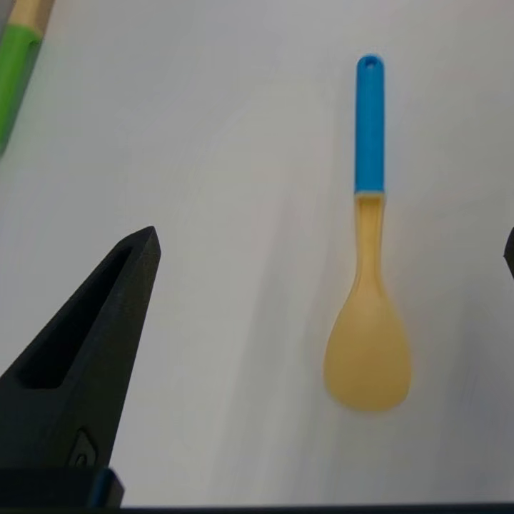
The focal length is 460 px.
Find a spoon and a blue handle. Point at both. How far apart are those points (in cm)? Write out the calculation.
Spoon: at (368, 358), depth ≈ 22.4 cm
Blue handle: at (368, 130), depth ≈ 22.8 cm
Offset in the image plane ≈ 11.2 cm
Depth offset = 22.8 - 22.4 = 0.4 cm
Distance = sqrt(offset in the image plane^2 + depth offset^2) = sqrt(11.2^2 + 0.4^2) = 11.2 cm
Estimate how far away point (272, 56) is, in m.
0.25
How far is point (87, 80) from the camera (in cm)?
26.6
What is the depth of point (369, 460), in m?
0.22
